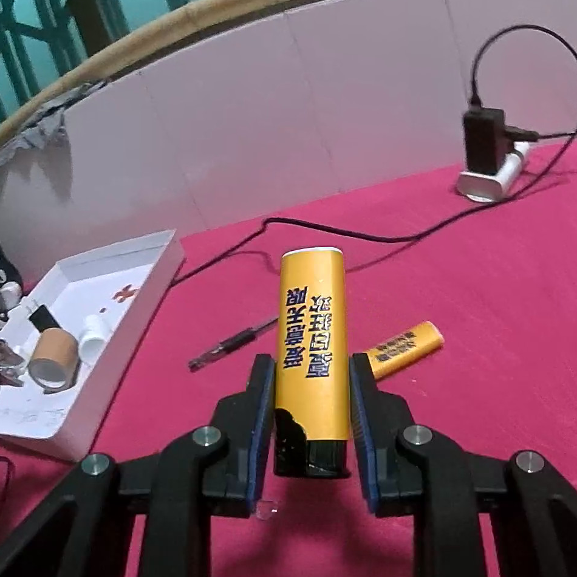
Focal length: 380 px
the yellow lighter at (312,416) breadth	0.02 meters
